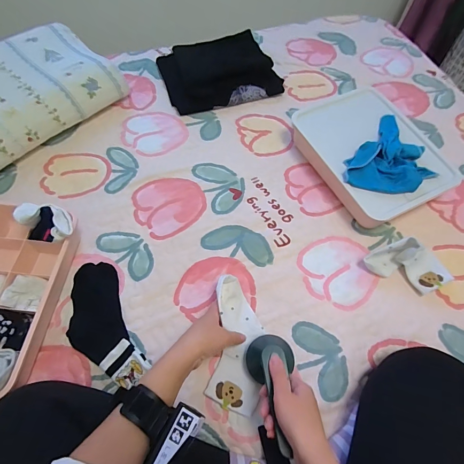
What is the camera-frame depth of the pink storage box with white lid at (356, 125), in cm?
65.9
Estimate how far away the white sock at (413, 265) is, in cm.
55.1
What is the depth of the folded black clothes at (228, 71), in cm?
78.3
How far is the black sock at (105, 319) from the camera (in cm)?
50.0
